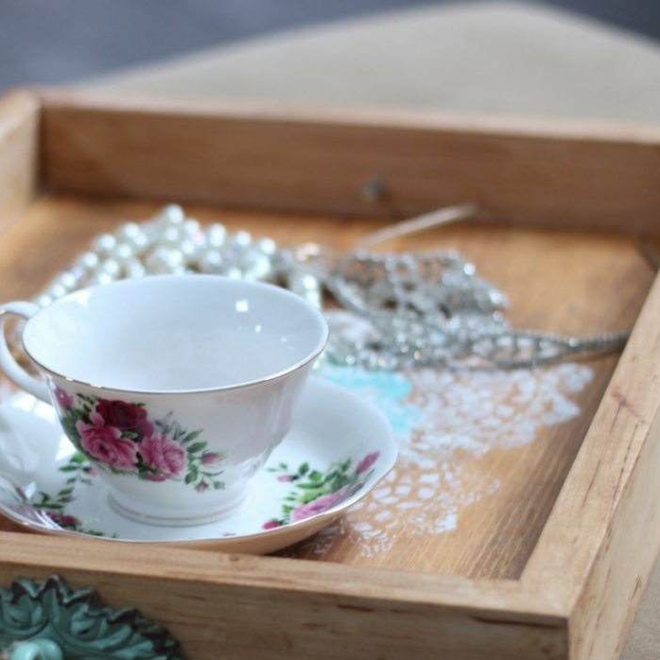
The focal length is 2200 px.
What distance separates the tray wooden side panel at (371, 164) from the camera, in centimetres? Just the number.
96.6
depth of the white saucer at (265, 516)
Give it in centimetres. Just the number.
69.6
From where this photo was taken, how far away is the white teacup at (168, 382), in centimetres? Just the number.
73.3
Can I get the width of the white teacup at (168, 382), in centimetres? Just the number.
9.6
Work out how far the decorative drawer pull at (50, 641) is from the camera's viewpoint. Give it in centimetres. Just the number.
63.3
